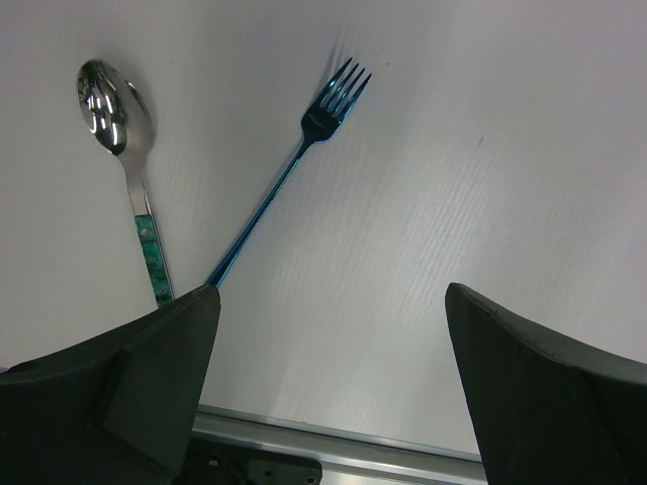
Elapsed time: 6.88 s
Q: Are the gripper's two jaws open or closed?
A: Open
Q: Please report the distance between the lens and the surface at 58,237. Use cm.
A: Approximately 28.2 centimetres.
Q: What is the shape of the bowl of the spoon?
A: Oval
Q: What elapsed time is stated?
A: 6.88 s
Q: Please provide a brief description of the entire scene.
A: A spoon with a green handle and a dark blue fork lie on a plain white surface, viewed from above. The two dark jaws of a gripper extend into the lower left and lower right of the photo. A metallic bar and a dark fitting are visible along the bottom.
